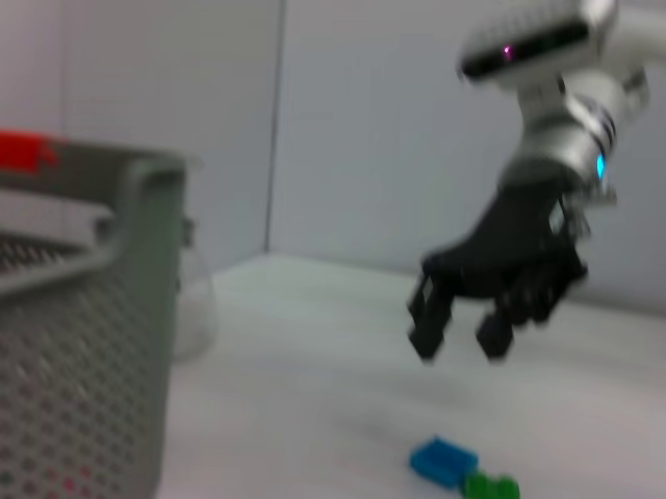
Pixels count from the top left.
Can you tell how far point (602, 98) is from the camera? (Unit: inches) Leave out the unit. 15.5
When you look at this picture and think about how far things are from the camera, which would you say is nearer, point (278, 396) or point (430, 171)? point (278, 396)
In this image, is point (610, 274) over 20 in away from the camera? Yes.
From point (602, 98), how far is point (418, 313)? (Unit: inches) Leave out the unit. 6.8
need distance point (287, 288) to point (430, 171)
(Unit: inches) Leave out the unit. 9.9
